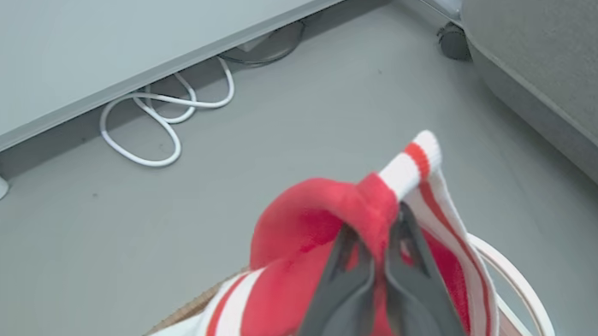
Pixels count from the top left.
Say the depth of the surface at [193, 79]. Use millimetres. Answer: 697 millimetres
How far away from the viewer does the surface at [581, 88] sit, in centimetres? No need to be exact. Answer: 37 centimetres
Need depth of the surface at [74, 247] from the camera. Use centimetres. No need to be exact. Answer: 55 centimetres
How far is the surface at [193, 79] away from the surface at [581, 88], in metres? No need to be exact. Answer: 0.55 metres
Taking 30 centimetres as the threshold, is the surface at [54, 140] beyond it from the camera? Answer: Yes
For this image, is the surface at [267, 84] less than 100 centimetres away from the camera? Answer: Yes
